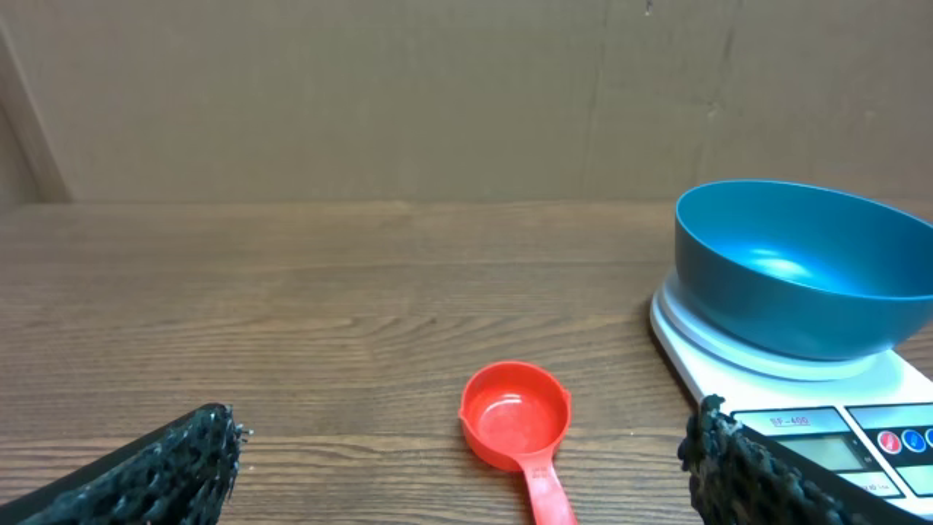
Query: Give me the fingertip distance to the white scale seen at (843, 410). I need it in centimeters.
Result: 30.5 centimeters.
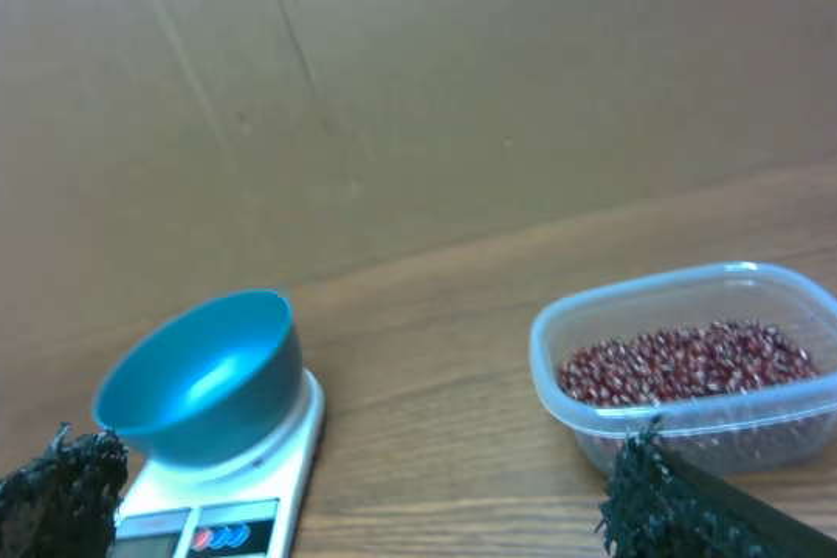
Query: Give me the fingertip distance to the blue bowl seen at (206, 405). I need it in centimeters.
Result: 26.5 centimeters.
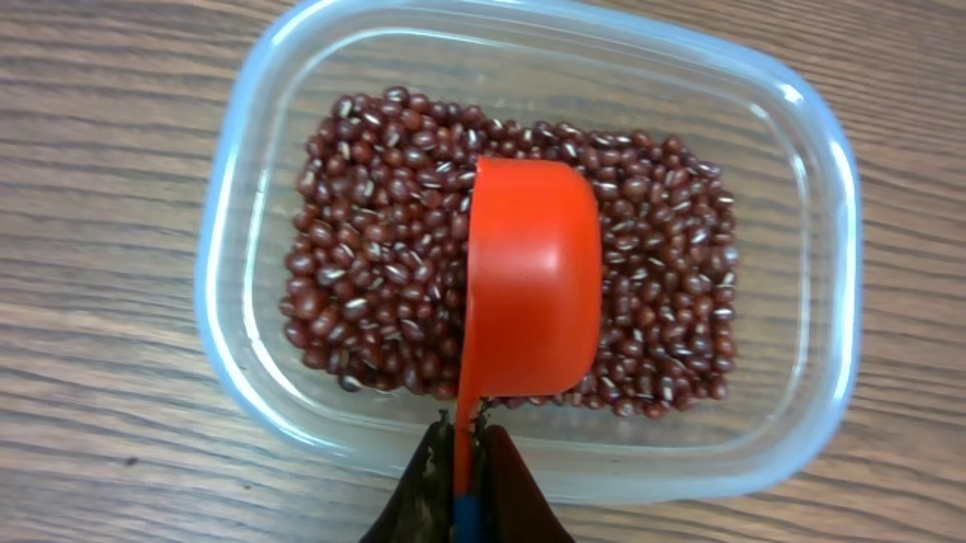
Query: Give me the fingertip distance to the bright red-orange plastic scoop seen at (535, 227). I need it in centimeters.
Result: 4.5 centimeters.
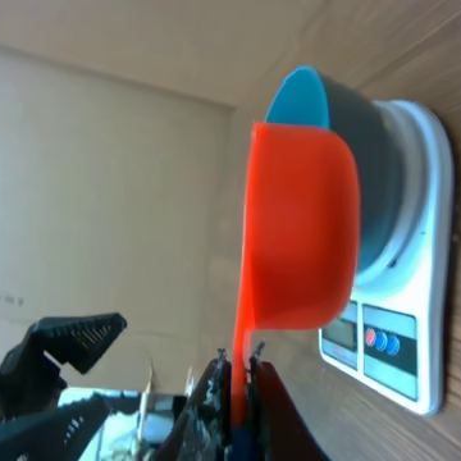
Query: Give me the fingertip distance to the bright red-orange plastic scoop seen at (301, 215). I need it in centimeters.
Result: 4.0 centimeters.
